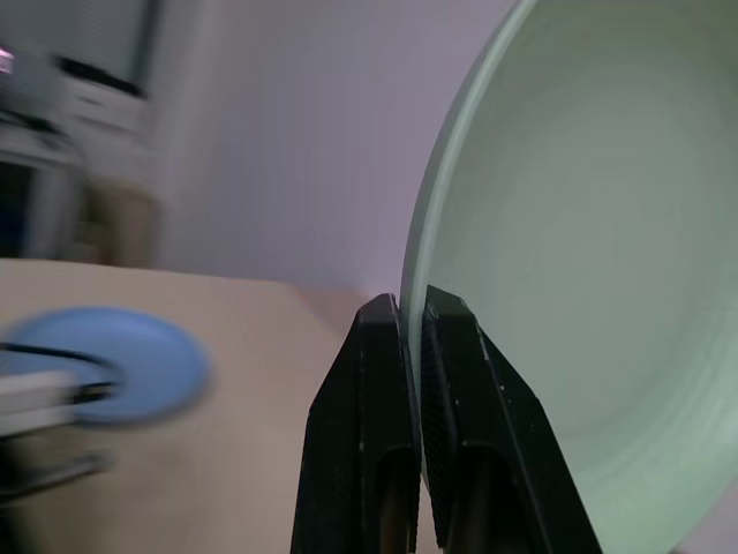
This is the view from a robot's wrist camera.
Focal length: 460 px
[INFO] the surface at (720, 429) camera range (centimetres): 16.1
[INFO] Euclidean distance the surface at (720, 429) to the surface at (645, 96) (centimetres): 12.1
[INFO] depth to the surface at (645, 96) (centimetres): 12.5
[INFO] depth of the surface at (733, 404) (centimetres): 16.2
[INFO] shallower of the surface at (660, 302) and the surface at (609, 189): surface at (609, 189)
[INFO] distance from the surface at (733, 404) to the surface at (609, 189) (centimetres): 10.1
